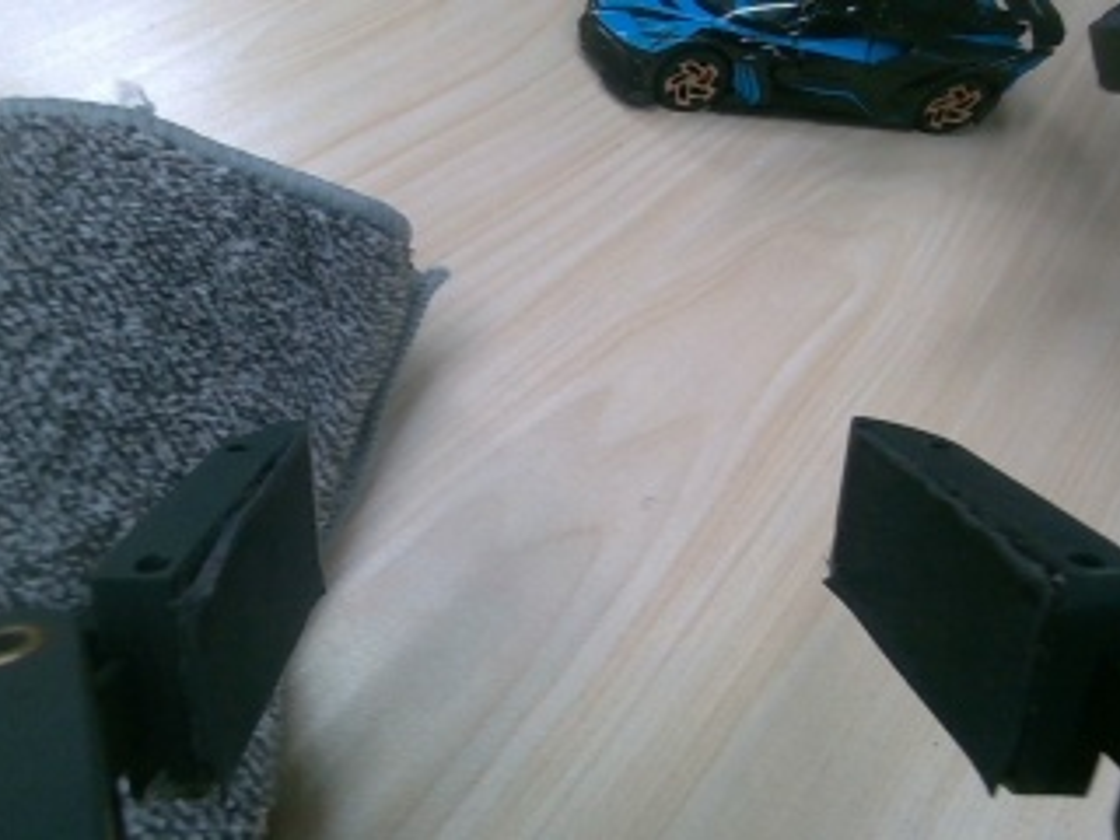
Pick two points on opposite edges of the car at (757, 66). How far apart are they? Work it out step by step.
Real span: about 14.3 cm
Edge pixels: (596, 66), (1037, 66)
Span in the image = 1037 - 596 = 441 px
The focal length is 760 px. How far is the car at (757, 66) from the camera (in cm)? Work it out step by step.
Depth = focal length * real span / span in the image = 760 * 14.3 / 441 = 24.6 cm
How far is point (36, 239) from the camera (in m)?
0.13
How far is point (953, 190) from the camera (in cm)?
24.3
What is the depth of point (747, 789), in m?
0.15
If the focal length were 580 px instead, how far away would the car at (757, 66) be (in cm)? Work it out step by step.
Depth = focal length * real span / span in the image = 580 * 14.3 / 441 = 18.8 cm
